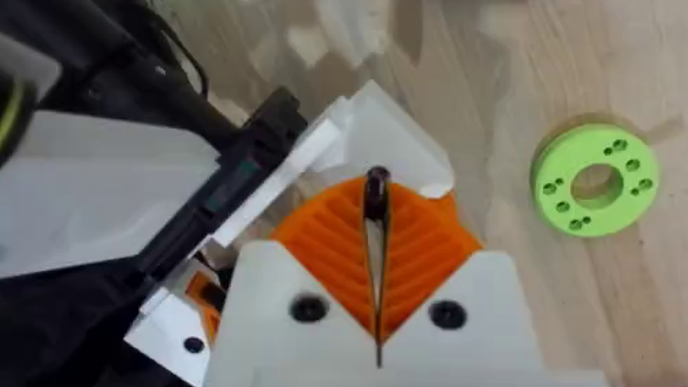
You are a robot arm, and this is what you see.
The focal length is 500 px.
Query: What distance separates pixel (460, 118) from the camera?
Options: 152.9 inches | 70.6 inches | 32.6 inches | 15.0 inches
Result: 15.0 inches
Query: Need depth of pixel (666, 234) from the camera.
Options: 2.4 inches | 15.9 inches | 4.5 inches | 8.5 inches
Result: 15.9 inches
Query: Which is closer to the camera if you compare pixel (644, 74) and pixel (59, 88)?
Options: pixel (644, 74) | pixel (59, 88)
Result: pixel (59, 88)
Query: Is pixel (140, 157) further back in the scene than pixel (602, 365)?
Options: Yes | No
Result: No
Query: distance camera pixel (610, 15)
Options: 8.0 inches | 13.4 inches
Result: 13.4 inches
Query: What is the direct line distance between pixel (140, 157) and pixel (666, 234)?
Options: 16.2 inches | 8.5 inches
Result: 16.2 inches
